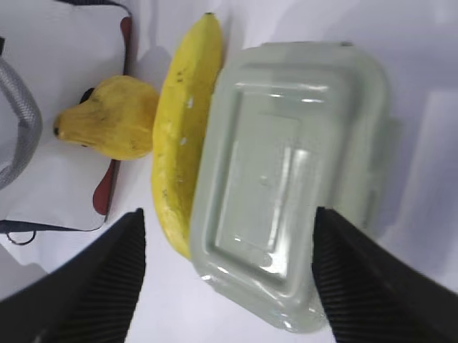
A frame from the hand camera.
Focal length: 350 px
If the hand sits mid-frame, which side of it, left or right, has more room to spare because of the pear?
right
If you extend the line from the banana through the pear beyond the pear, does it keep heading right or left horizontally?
left
